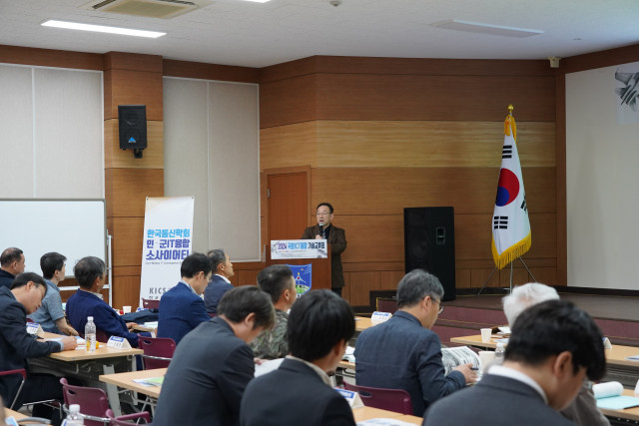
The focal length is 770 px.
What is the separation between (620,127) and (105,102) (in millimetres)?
7001

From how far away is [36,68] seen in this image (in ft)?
33.1

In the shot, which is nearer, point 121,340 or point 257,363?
point 257,363

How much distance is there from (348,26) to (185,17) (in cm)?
189

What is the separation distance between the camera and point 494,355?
428 centimetres

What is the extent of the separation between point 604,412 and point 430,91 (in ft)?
26.1

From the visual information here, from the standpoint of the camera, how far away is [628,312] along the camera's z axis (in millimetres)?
8633

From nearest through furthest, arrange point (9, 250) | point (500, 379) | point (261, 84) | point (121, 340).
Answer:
point (500, 379), point (121, 340), point (9, 250), point (261, 84)

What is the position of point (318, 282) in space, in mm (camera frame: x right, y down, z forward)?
(-18, 844, 9352)

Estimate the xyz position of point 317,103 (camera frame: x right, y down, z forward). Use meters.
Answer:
(-0.03, -1.51, 10.64)

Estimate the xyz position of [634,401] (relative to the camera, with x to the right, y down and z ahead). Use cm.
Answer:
(148, 88, 363)

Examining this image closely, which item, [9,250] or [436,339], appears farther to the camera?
[9,250]

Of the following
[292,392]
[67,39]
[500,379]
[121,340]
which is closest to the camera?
[500,379]

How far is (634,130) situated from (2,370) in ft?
27.8

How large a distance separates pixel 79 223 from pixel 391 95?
4575mm

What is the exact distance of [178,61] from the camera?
36.0 ft

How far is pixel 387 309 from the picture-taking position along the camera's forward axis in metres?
10.5

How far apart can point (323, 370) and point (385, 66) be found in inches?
350

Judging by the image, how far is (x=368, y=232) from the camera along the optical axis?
10.8m

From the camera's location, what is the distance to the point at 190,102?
36.4 feet

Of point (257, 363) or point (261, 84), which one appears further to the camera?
point (261, 84)

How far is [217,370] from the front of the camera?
3012 millimetres

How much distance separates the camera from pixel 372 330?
12.5 ft
